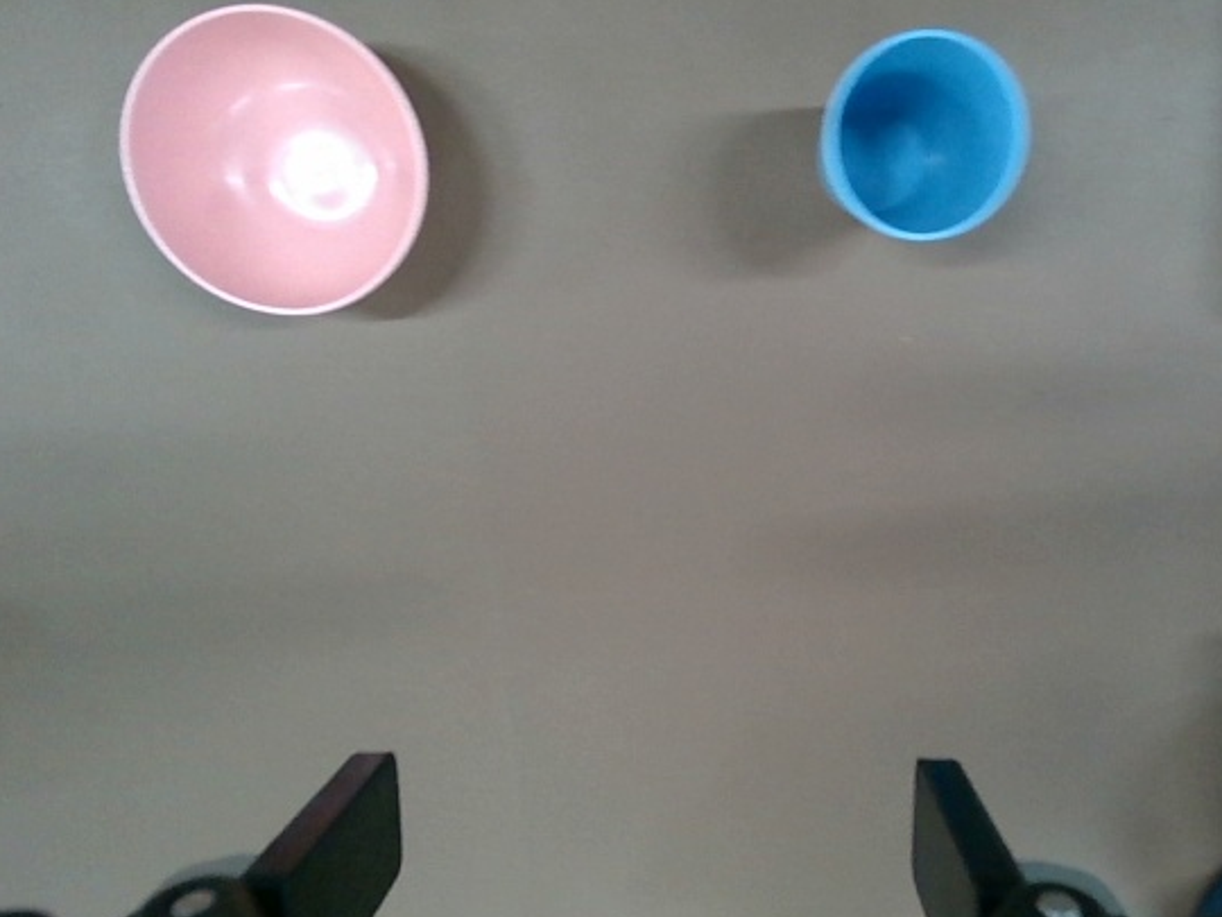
Question: Teleop here, how wide is the pink bowl @ x=272, y=157 so I can set the jaws, in inches? Reply in plain English.
Answer: About 5.4 inches, judging by the image.

